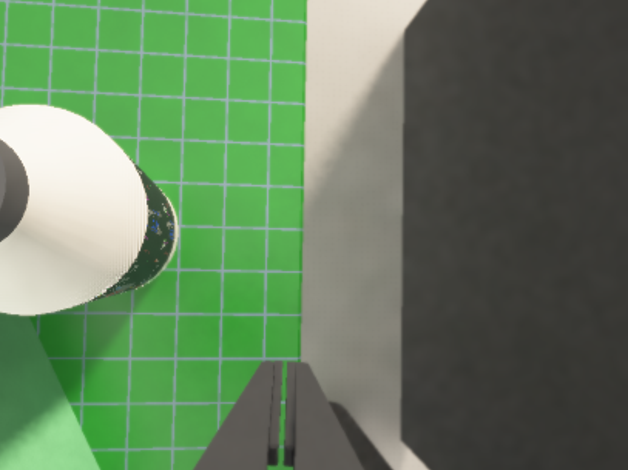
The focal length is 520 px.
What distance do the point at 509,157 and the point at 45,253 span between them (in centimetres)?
69.2

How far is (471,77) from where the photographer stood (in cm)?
85.2

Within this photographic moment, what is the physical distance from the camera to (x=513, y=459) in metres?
0.70

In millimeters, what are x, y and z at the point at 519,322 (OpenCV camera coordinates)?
(267, 115, 696)

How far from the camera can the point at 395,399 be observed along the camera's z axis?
45.24 inches

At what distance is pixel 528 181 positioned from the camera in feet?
2.24

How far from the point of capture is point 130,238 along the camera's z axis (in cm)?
16.2

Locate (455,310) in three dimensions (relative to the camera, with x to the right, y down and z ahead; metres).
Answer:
(0.236, 0.127, 0.886)

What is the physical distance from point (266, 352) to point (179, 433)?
2.53 inches

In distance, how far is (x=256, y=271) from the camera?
0.29 meters

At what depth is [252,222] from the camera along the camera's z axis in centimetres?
29.4

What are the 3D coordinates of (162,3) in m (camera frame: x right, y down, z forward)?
(-0.087, -0.132, 0.293)

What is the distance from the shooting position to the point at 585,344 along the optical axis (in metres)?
0.57

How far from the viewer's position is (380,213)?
1.17m
